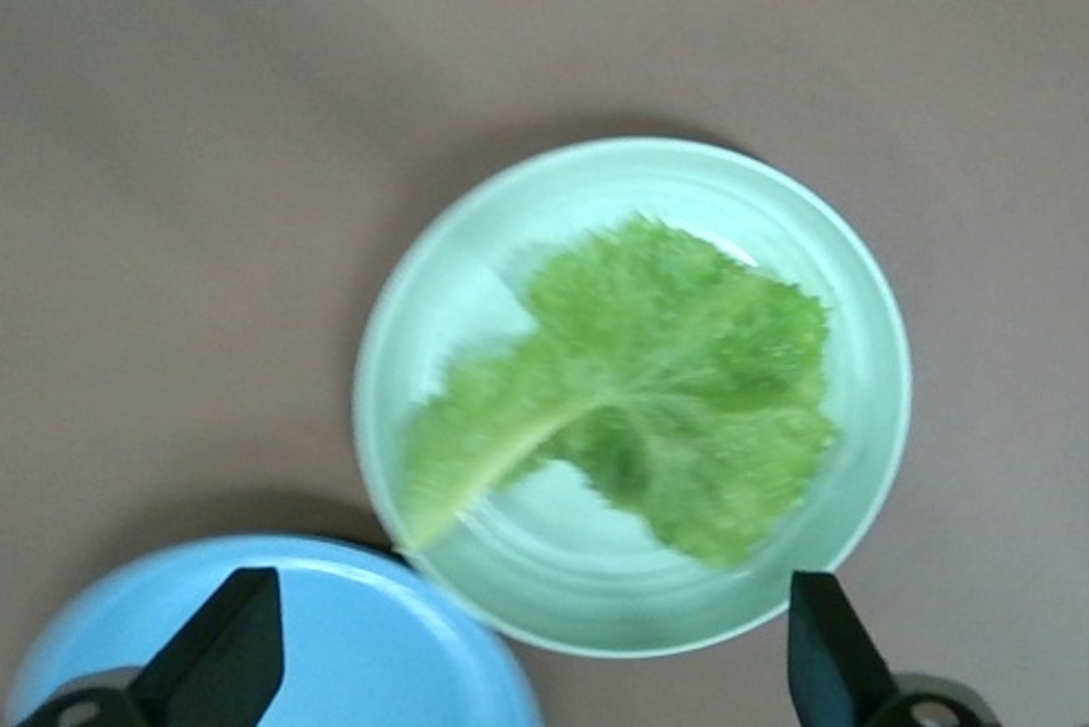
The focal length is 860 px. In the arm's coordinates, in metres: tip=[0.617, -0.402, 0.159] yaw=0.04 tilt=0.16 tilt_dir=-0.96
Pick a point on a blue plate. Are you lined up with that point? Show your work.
Blue plate: pixel (401, 712)
Spot straight below the gripper: (524, 374)
Error right in the image ~ -0.056 m
Error up in the image ~ -0.146 m
Image right, in the arm's axes = (cos(yaw), sin(yaw)) = (cos(0.04), sin(0.04)) = (0.999, 0.040)
Image up, in the arm's axes = (-sin(yaw), cos(yaw)) = (-0.040, 0.999)
Move = error right * image right + error up * image up = -0.056 * (0.999, 0.040) + (-0.146) * (-0.040, 0.999) = (-0.050, -0.148) m
Goal = tip + move = (0.617, -0.402) + (-0.050, -0.148) = (0.567, -0.550) m
Length of the move = sqrt((-0.050)**2 + (-0.148)**2) = 0.156 m
Lined up (within 0.02 m)? 0.156 >= 0.02, so no
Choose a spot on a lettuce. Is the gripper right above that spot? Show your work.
Lettuce: pixel (667, 367)
Spot straight below the gripper: (524, 374)
Error right in the image ~ 0.052 m
Error up in the image ~ 0.001 m
Image right, in the arm's axes = (cos(yaw), sin(yaw)) = (cos(0.04), sin(0.04)) = (0.999, 0.040)
Image up, in the arm's axes = (-sin(yaw), cos(yaw)) = (-0.040, 0.999)
Move = error right * image right + error up * image up = 0.052 * (0.999, 0.040) + 0.001 * (-0.040, 0.999) = (0.052, 0.003) m
Goal = tip + move = (0.617, -0.402) + (0.052, 0.003) = (0.669, -0.399) m
Length of the move = sqrt(0.052**2 + 0.003**2) = 0.052 m
Lined up (within 0.02 m)? 0.052 >= 0.02, so no
